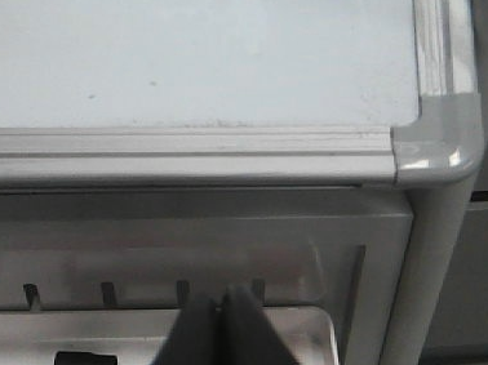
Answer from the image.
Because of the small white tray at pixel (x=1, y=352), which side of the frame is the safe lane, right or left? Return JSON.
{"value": "right"}
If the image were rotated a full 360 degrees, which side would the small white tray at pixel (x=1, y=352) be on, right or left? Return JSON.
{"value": "left"}
